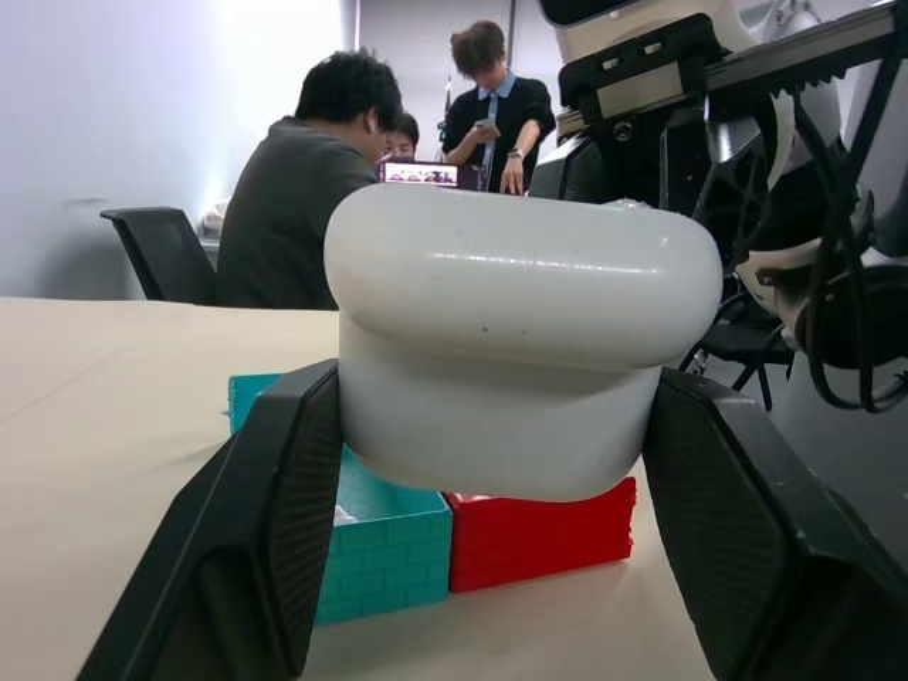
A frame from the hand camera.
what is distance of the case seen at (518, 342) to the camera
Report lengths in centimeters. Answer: about 7.5 cm
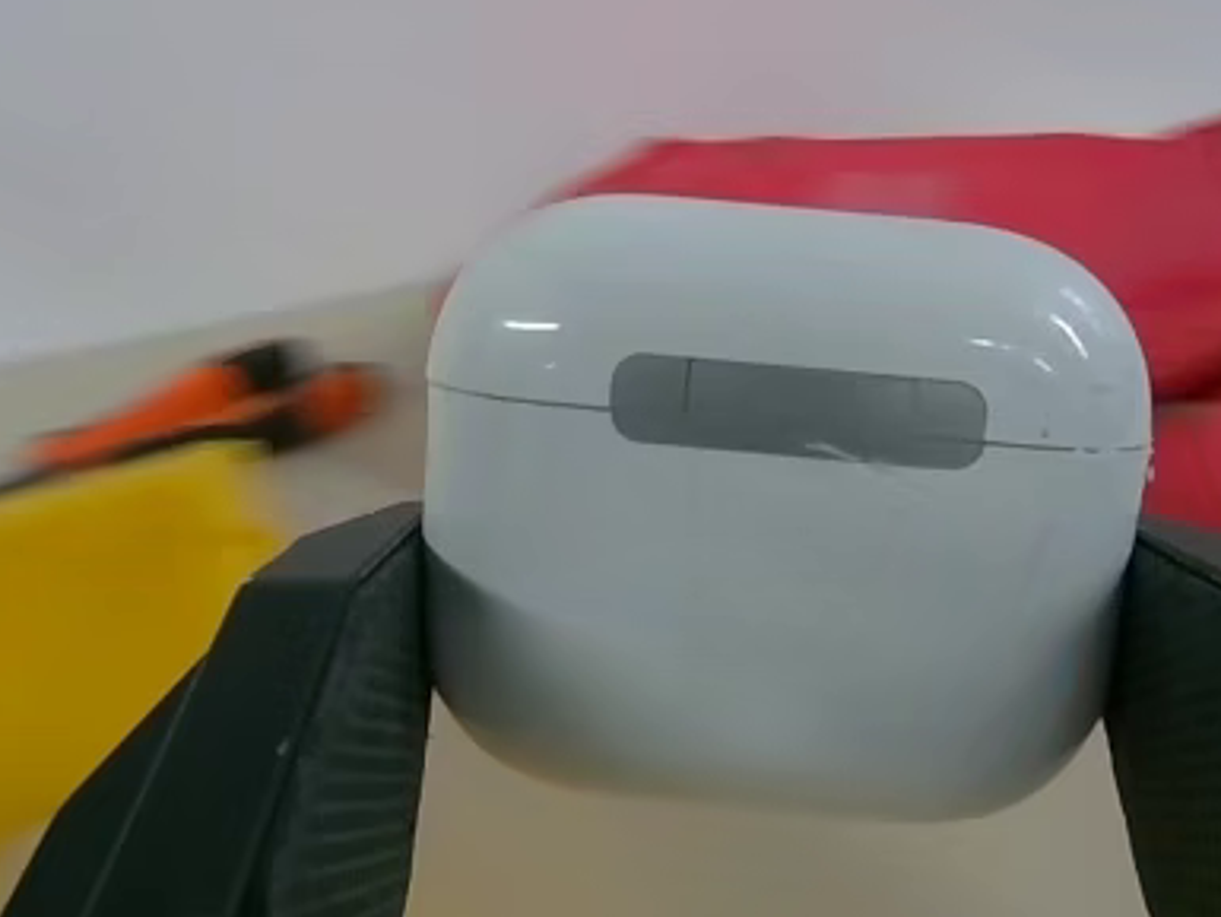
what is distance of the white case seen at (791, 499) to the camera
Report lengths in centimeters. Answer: about 8.6 cm
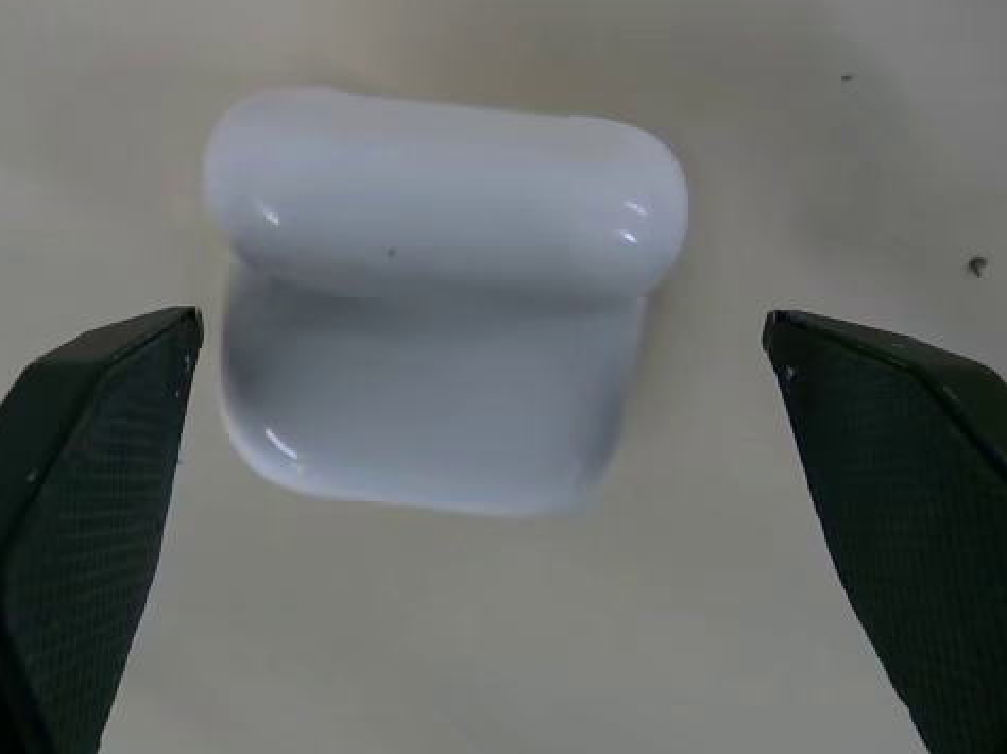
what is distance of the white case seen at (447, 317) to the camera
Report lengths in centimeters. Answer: about 9.9 cm
